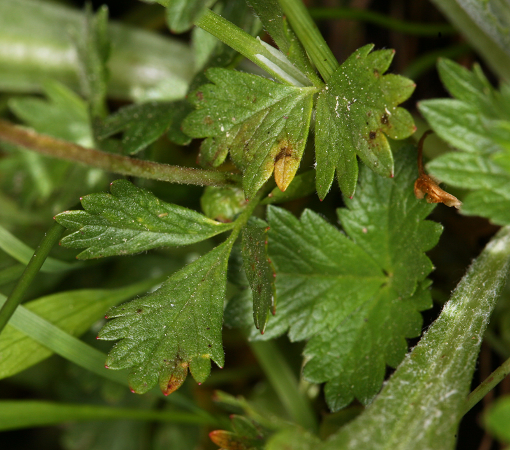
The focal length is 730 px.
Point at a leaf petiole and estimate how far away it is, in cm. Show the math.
Location: (252, 49)
Endpoints: (201, 16), (312, 85)
Size in the image = √((312 − 201)² + (85 − 16)²) = 131 px
Real size ≈ 1.1 cm
Distance from the camera = focal length × real size / size in the image = 730 × 1.1 / 131 = 6.1 cm
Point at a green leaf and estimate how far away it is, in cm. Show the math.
Location: (354, 282)
Endpoints: (329, 406), (402, 148)
Size in the image = √((402 − 329)² + (406 − 148)²) = 268 px
Real size ≈ 2.4 cm
Distance from the camera = focal length × real size / size in the image = 730 × 2.4 / 268 = 6.5 cm
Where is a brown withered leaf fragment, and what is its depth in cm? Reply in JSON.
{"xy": [431, 183], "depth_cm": 6.2}
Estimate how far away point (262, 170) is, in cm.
6.0
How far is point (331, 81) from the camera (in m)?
0.060
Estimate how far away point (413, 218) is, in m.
0.064
